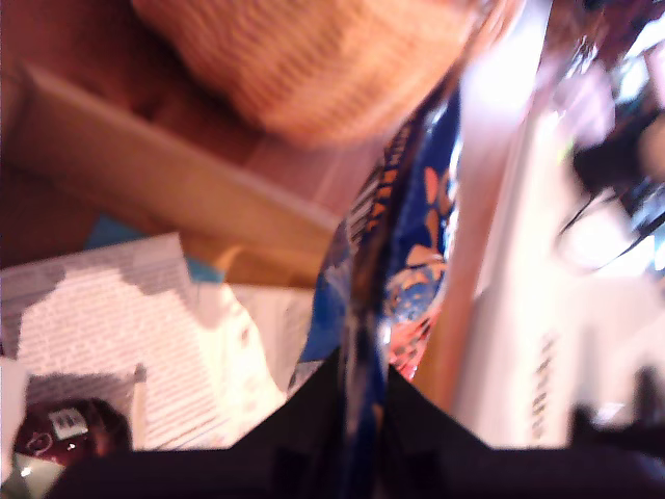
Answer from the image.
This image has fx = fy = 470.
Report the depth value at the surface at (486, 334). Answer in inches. Maybe 15.3 inches.
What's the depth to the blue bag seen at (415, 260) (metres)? 0.097 metres, roughly.
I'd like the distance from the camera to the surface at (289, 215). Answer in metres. Around 0.265 metres.
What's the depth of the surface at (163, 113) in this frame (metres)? 0.220 metres, roughly.
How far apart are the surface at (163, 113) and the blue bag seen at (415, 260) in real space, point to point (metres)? Straight line: 0.171 metres.
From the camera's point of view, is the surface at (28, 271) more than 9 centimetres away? Yes.
